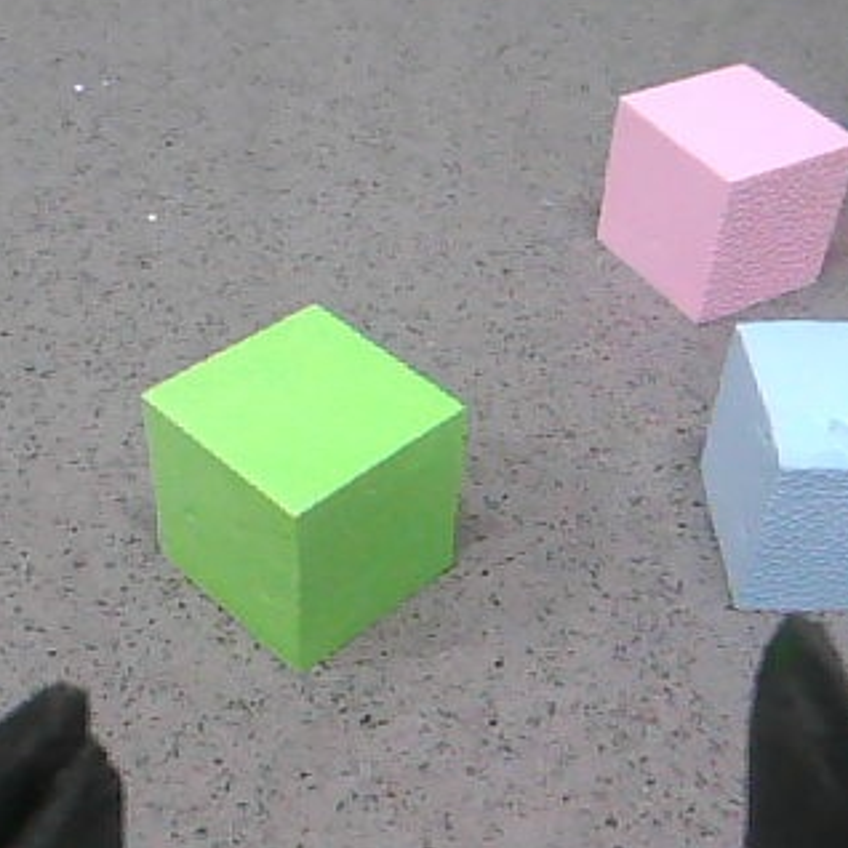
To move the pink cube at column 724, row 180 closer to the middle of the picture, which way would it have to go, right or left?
Left
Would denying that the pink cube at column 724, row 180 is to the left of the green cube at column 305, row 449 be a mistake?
No
